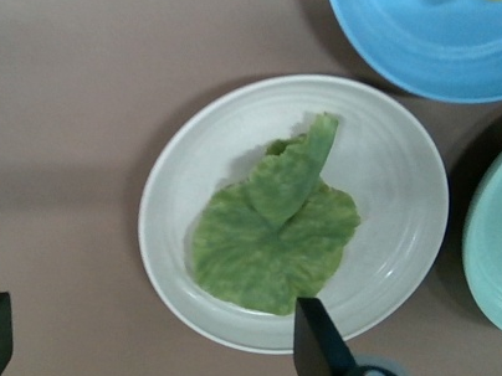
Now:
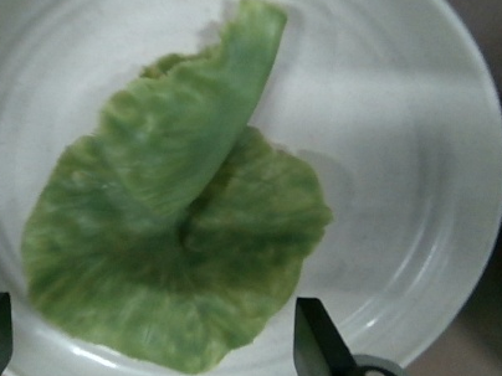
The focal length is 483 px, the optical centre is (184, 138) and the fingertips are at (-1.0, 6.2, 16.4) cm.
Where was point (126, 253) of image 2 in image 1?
[247, 246]
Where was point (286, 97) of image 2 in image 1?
[335, 159]
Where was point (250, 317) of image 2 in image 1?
[315, 280]
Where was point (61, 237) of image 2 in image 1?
[214, 238]
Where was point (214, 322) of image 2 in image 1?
[294, 285]
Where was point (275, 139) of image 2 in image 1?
[328, 181]
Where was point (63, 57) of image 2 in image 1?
[220, 142]
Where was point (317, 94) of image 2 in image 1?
[351, 158]
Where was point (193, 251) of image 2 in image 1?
[283, 244]
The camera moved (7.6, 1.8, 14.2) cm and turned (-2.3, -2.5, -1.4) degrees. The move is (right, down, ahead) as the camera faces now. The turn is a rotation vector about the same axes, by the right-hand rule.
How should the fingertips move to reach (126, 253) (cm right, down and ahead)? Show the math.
In image 1: (247, 246)
Lens distortion: small
With the camera's turn undone = (247, 246) rotated by (2.3, 2.5, 1.4) degrees = (266, 228)
Parallax in x = 266 - 126 = 140 px
Pixels from centre = 266 - 184 = 82 px
Depth = (focal length × move right - pixels from centre × move ahead) / parallax = (483 × 7.6 - 82 × 14.2) / 140 = (3670.8 - 1164.4) / 140 = 2506.4 / 140 = 17.9 cm
Right of the camera = (x - centre x) × depth / focal length = (126 - 184) × 17.9 / 483 = -2.1 cm
Down from the camera = (y - centre y) × depth / focal length = (253 - 138) × 17.9 / 483 = 4.3 cm
From the fingertips = (right, down, depth) - fingertips = (-2.1, 4.3, 17.9) - (-1.0, 6.2, 16.4) = (-1.1, -1.9, 1.5) cm
Between the fingers? no
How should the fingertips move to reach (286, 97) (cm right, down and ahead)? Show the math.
In image 1: (335, 159)
Lens distortion: small
With the camera's turn undone = (335, 159) rotated by (2.3, 2.5, 1.4) degrees = (358, 144)
Parallax in x = 358 - 286 = 72 px
Pixels from centre = 358 - 184 = 174 px
Depth = (focal length × move right - pixels from centre × move ahead) / parallax = (483 × 7.6 - 174 × 14.2) / 72 = (3670.8 - 2470.8) / 72 = 1200 / 72 = 16.7 cm
Right of the camera = (x - centre x) × depth / focal length = (286 - 184) × 16.7 / 483 = 3.5 cm
Down from the camera = (y - centre y) × depth / focal length = (97 - 138) × 16.7 / 483 = -1.4 cm
From the fingertips = (right, down, depth) - fingertips = (3.5, -1.4, 16.7) - (-1.0, 6.2, 16.4) = (4.5, -7.6, 0.3) cm
Between the fingers? no
